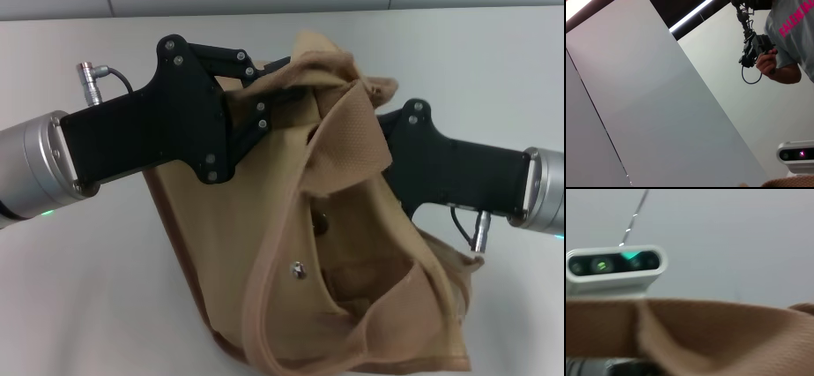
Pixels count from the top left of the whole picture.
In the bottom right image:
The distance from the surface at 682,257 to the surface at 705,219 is 3 in.
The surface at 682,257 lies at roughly 33 in from the camera.
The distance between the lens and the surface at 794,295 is 36 in.
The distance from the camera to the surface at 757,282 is 35 in.
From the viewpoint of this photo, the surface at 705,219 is 34 in away.
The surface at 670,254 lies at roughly 33 in from the camera.
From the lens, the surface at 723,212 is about 34 in away.
